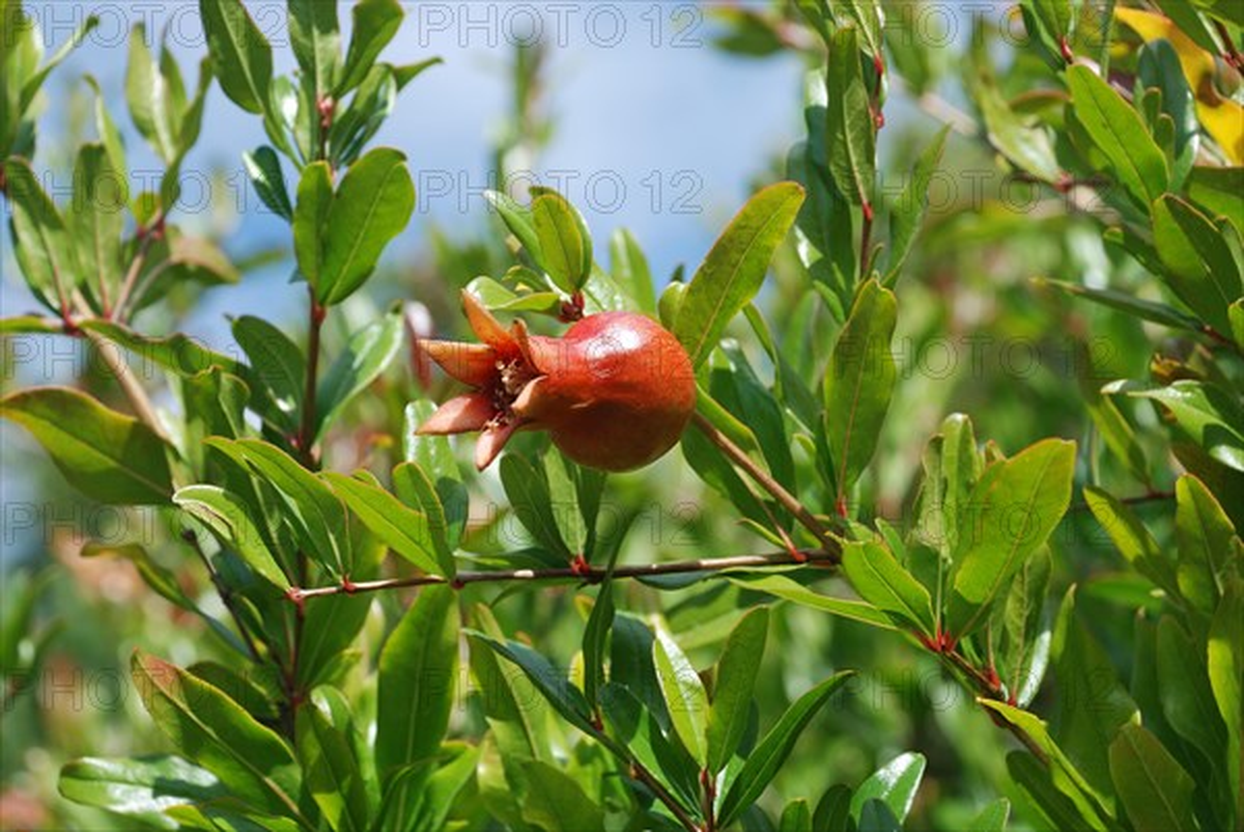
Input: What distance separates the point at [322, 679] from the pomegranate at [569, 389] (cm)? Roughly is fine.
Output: 13
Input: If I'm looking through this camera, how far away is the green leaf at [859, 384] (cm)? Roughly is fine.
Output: 47
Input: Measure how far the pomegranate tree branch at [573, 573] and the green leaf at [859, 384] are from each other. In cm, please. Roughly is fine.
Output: 8
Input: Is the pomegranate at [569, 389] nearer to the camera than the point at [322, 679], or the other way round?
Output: pomegranate at [569, 389]
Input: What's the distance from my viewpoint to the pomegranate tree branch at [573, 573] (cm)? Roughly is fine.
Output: 48
